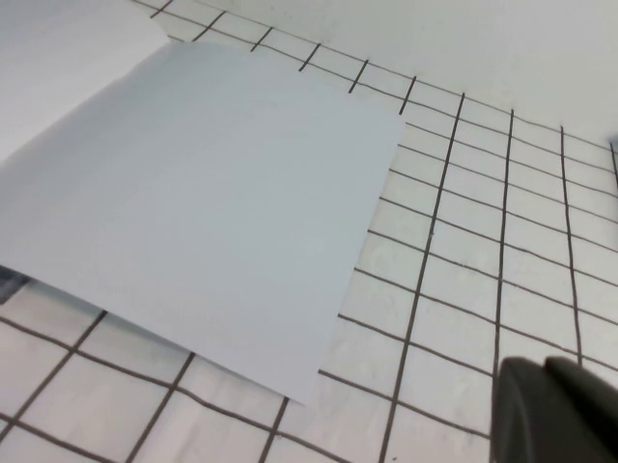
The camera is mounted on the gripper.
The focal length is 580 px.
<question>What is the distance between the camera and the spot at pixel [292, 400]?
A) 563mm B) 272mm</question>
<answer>B</answer>
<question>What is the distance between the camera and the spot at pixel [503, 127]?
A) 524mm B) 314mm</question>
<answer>A</answer>
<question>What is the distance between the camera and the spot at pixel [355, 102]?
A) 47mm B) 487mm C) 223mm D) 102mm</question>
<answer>B</answer>
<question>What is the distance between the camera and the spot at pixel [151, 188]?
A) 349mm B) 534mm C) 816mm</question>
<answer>A</answer>
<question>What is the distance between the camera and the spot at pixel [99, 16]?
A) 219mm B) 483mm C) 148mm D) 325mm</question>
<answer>B</answer>
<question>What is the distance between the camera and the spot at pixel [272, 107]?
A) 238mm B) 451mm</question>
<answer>B</answer>
